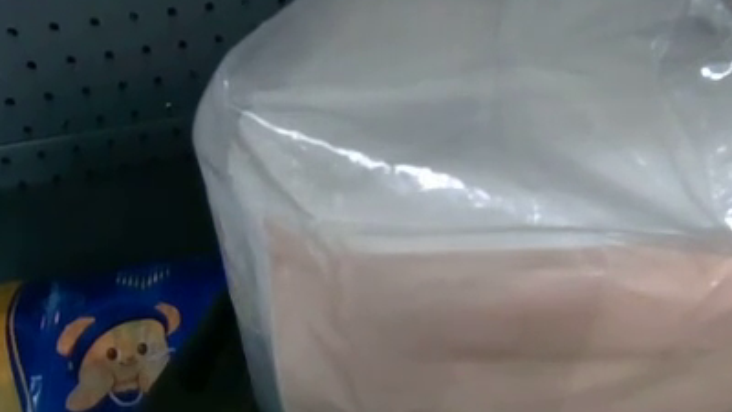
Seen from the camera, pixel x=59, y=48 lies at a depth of 44.9 centimeters.
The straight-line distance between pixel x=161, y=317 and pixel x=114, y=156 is 20.8 centimeters.
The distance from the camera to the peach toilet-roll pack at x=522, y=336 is 6.6 centimeters.
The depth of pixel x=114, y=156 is 51.7 centimeters.
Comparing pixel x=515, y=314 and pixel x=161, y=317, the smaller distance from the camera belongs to pixel x=515, y=314.
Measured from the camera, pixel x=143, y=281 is 37.7 centimeters away.
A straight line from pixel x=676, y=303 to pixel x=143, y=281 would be 35.6 centimeters long.
